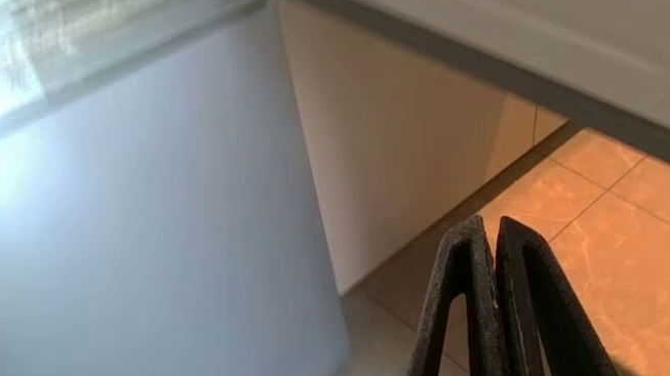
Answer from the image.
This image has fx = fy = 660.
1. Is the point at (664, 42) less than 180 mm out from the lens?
No.
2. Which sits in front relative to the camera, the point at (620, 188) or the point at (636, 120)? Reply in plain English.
The point at (636, 120), it seems.
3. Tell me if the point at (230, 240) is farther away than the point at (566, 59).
Yes.
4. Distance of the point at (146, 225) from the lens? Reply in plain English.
794 mm, roughly.
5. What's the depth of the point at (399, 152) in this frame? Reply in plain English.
The camera is 1164 mm from the point at (399, 152).
